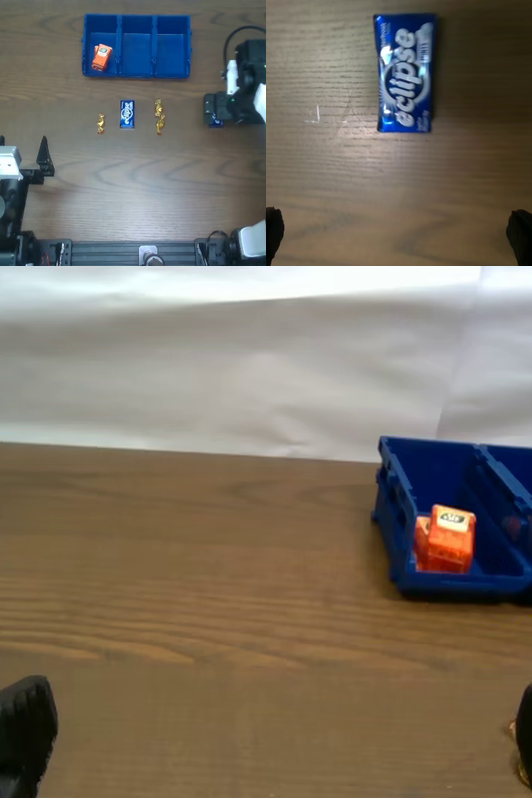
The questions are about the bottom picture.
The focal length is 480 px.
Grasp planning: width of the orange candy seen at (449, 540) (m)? 0.047 m
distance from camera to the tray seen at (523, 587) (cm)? 37.7 cm
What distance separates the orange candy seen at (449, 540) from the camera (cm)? 39.0 cm
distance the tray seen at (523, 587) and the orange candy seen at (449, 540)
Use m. 0.067 m
